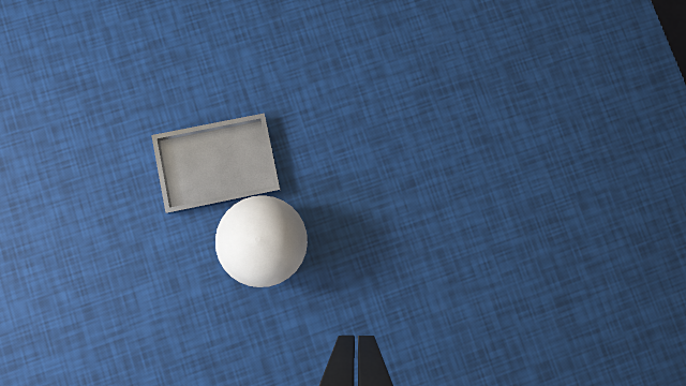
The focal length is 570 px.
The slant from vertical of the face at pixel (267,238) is 79 degrees.
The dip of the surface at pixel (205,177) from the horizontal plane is 0 degrees.
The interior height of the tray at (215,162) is 8 millimeters.
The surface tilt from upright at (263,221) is 67 degrees.
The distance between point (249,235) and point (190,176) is 96 millimeters.
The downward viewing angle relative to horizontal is 82 degrees.
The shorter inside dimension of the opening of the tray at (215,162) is 55 millimeters.
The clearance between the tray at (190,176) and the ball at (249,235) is 10 millimeters.
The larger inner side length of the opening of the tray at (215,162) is 82 millimeters.
